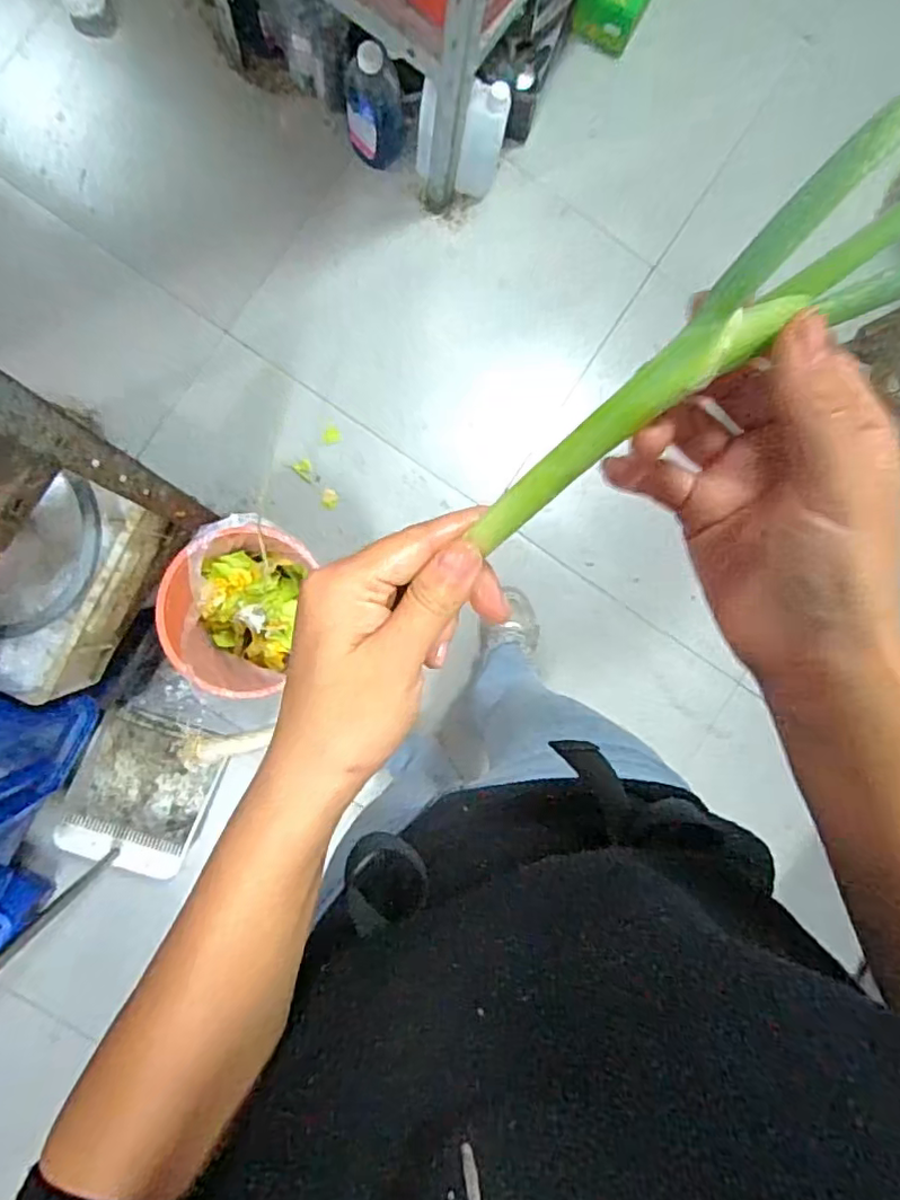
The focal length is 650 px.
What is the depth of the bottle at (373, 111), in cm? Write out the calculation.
Edges: (368, 37), (379, 169)
Physical span: about 23.6 cm
Apparent span = sqrt((379 - 368)^2 + (169 - 37)^2) = 132 px
Depth = focal length * physical span / apparent span = 650 * 23.6 / 132 = 116.2 cm
